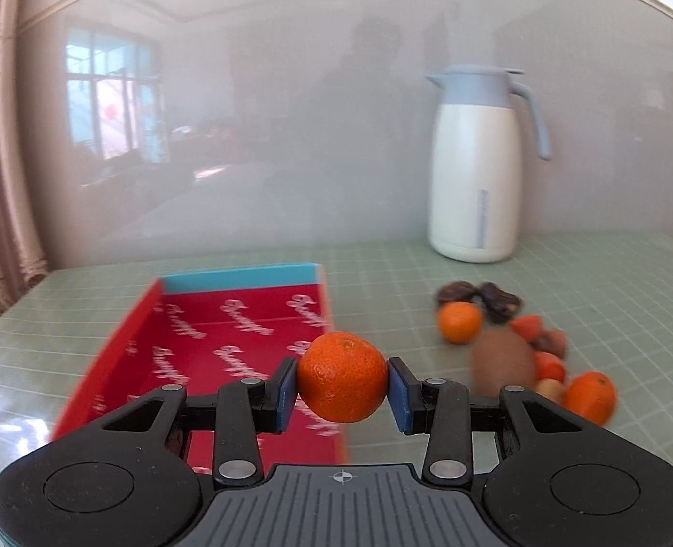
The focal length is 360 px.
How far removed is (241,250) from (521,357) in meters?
0.464

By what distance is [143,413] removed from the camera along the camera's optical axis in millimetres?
79

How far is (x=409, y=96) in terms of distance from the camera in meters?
0.485

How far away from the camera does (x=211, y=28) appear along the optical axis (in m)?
0.435

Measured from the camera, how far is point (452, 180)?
1.402 feet

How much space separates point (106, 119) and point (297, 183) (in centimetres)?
35.8

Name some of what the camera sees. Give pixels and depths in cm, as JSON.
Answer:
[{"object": "mandarin", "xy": [342, 382], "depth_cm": 11.6}, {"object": "table", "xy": [632, 293], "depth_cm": 34.2}, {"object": "red box", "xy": [209, 332], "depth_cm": 33.6}, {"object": "white jug", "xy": [476, 178], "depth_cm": 41.1}]

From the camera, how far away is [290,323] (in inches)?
13.71

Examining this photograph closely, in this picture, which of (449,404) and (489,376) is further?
(489,376)

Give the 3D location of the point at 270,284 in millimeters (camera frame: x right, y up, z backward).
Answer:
(-64, -10, -345)

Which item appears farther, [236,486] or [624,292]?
[624,292]

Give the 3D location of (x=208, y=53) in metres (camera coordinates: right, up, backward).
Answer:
(-0.198, 0.339, -0.453)

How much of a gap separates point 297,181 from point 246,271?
24.0 cm

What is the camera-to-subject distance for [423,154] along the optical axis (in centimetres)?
52.0

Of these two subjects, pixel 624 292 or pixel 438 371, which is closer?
pixel 438 371

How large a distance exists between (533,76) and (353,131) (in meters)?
0.321

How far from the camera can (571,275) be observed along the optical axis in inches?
15.78

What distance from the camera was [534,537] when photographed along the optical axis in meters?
0.038
